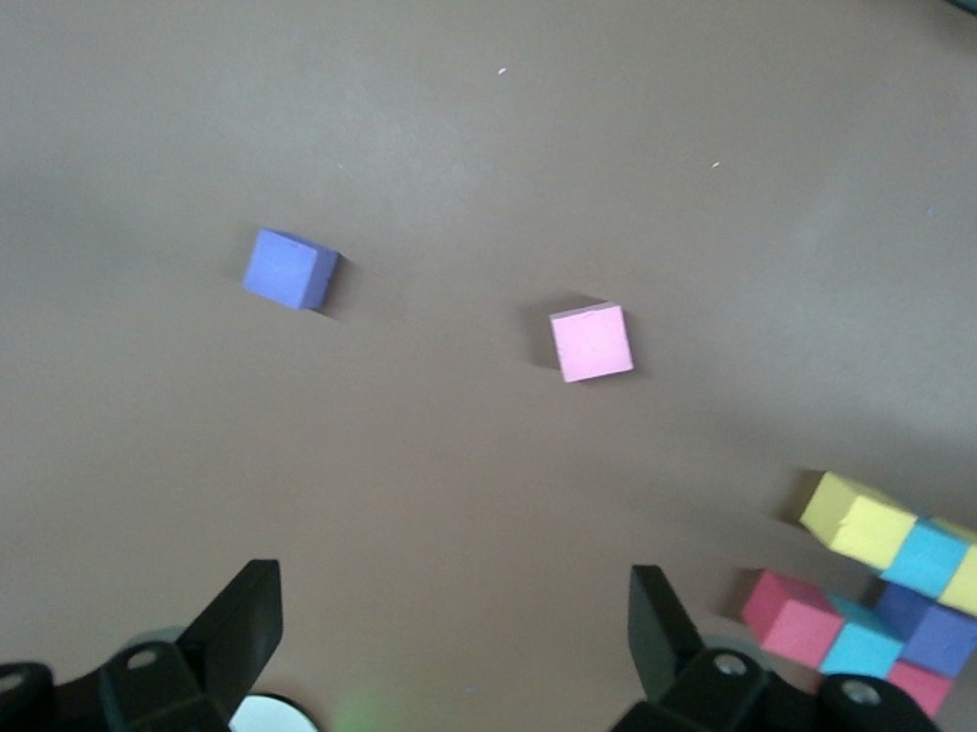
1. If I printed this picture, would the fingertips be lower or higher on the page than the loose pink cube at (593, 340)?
Lower
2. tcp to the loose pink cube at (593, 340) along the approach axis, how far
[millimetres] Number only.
381
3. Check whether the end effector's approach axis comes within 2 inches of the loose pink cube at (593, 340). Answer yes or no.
No
